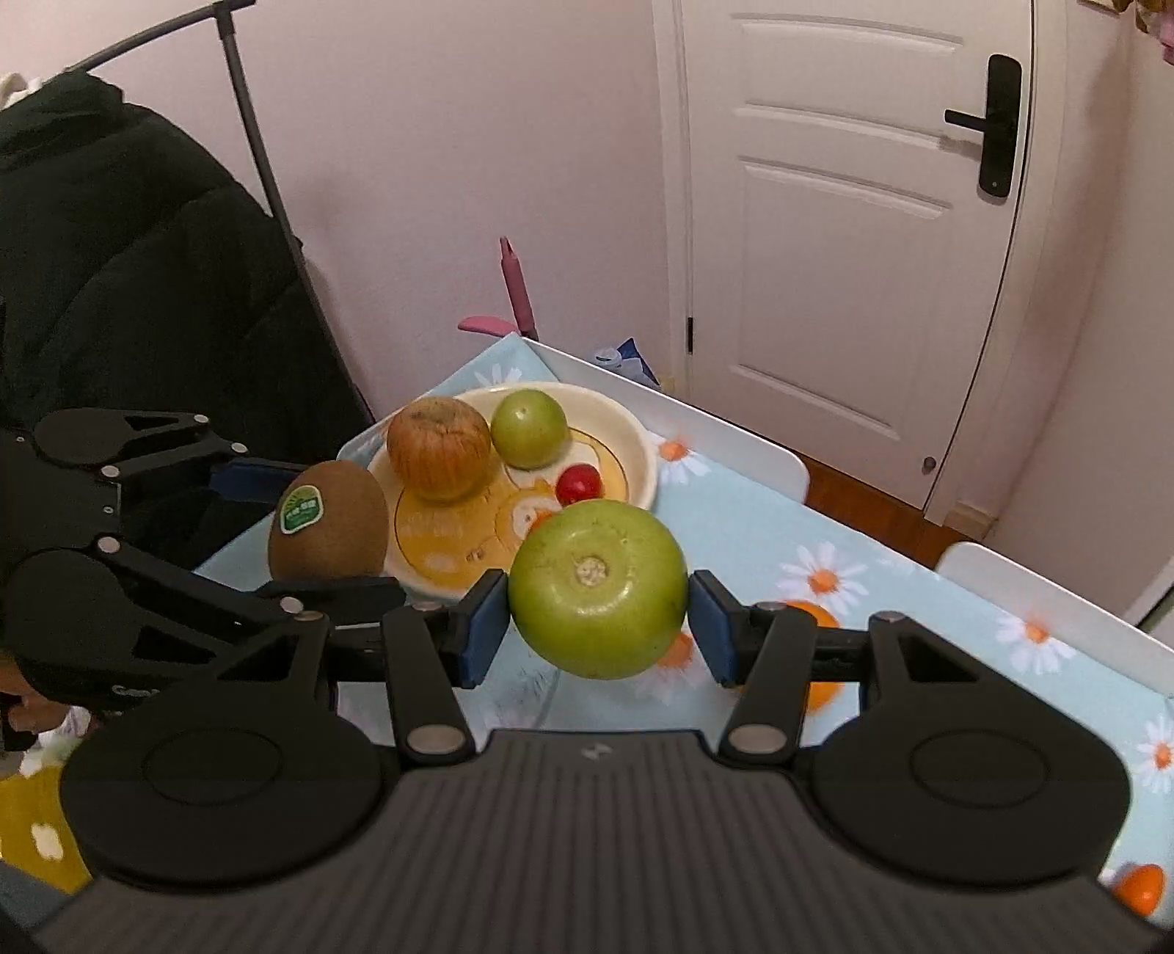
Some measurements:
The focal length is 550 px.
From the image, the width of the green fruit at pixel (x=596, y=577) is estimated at 4.4 cm.
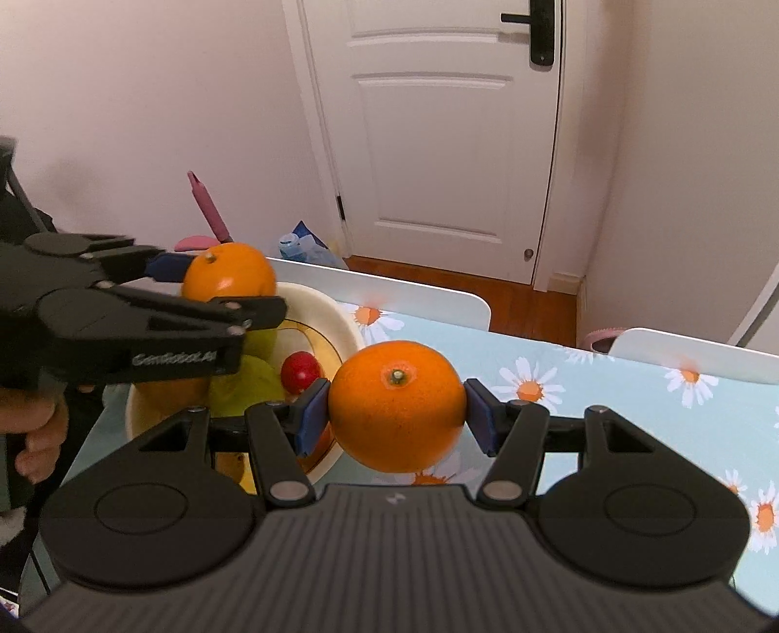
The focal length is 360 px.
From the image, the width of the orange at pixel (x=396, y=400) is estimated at 4.9 cm.
